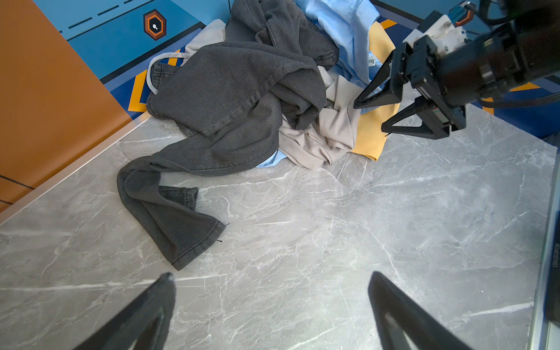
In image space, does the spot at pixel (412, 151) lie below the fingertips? no
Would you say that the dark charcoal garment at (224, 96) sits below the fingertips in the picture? no
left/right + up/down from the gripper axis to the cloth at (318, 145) 3.3 inches to the right, then 1.1 inches down
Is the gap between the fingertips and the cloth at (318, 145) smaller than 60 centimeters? yes
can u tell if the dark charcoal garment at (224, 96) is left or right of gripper left
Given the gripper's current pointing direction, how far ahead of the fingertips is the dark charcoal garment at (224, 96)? 12.9 inches
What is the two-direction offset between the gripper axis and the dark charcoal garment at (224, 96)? 3.4 inches to the left, then 1.6 inches up
